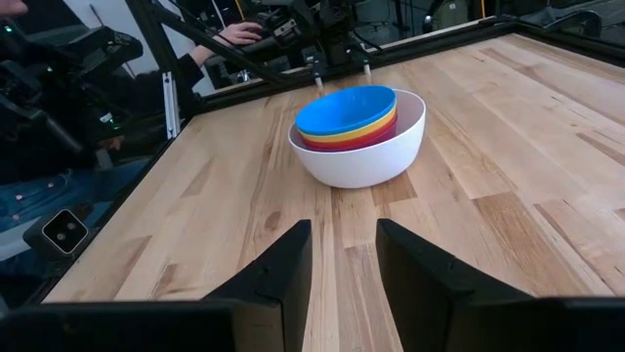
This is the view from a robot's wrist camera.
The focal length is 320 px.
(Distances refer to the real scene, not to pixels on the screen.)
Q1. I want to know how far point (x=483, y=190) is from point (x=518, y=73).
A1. roughly 298 mm

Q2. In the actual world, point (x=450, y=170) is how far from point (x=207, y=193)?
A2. It's about 314 mm.

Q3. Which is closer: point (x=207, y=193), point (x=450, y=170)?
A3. The nearer one is point (x=450, y=170).

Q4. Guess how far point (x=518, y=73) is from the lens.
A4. 493 mm or so.

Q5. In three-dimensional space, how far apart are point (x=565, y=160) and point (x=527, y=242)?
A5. Looks like 120 mm.

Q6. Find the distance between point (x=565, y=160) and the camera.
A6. Looks like 309 mm.

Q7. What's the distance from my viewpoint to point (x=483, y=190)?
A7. Approximately 306 mm.

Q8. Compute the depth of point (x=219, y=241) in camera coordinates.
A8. The camera is 348 mm from point (x=219, y=241).

